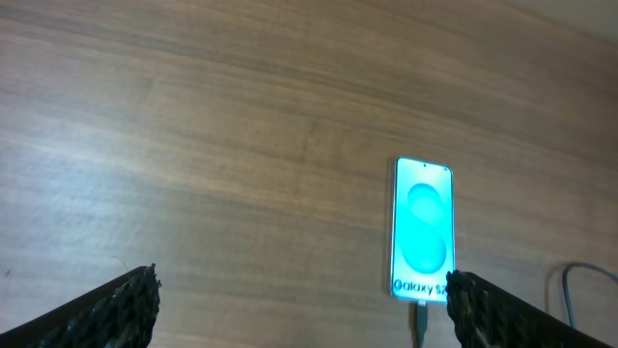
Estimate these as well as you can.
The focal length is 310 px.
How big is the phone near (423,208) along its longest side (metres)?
around 0.146 metres
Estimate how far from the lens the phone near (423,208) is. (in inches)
around 13.1 inches
